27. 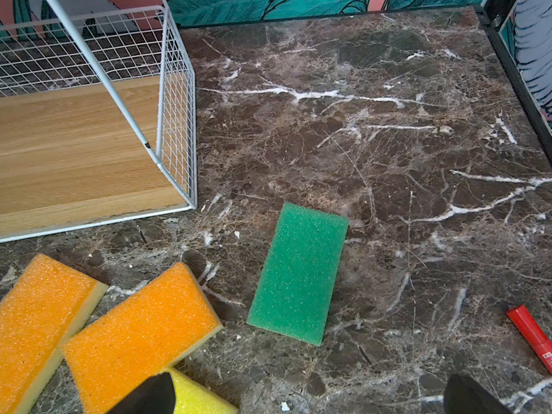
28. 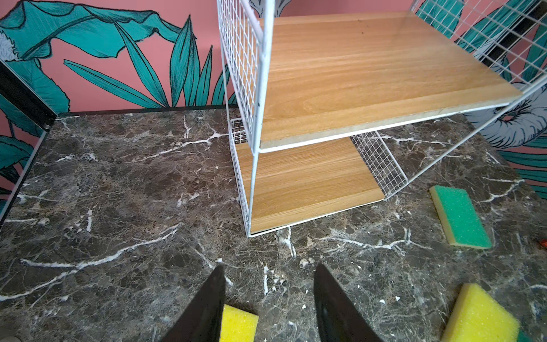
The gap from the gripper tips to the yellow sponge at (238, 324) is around 24 cm.
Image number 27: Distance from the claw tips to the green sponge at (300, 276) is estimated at 17 cm.
